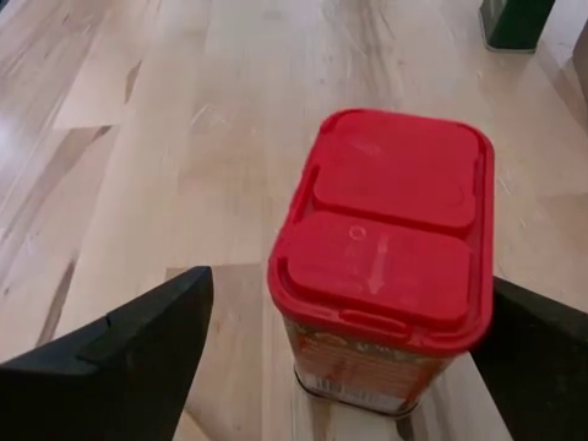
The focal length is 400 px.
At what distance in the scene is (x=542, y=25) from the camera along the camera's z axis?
0.246 m

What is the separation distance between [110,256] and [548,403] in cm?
17.8

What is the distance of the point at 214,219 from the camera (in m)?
0.197

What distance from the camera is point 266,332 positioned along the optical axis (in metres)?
0.162

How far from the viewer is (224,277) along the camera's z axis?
178mm

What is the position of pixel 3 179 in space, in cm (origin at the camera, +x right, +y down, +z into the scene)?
(-16.3, -2.3, 22.4)

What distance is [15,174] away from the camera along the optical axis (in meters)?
0.226

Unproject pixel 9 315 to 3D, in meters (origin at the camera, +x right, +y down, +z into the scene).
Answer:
(-0.125, 0.042, 0.174)

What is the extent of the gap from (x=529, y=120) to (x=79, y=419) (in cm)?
25.0

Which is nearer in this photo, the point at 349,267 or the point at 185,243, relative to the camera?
the point at 349,267

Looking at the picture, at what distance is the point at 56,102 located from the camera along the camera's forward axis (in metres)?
0.263

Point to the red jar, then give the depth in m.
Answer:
(381,250), 0.079 m

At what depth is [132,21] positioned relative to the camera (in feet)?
1.050

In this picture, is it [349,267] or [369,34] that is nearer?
[349,267]

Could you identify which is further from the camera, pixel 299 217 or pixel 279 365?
pixel 279 365

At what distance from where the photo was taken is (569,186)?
194 mm

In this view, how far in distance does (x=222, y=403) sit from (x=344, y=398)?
4.7 cm

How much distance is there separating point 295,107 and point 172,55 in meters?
0.110
